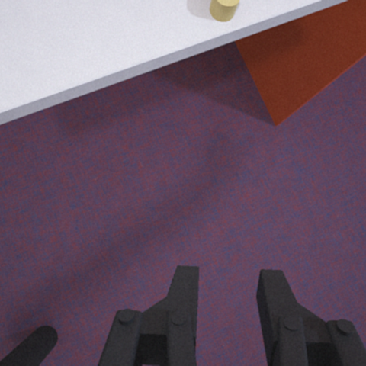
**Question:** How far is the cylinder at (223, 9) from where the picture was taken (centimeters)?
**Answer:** 36.9 cm

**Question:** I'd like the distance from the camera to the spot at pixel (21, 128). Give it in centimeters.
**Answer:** 122.9 cm

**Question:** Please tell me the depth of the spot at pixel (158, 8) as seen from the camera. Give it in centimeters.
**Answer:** 38.5 cm

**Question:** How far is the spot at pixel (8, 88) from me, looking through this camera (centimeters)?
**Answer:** 35.4 cm

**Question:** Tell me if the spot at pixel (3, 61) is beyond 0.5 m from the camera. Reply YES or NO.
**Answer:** NO

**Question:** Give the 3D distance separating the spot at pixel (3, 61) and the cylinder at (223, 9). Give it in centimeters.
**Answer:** 25.7 cm

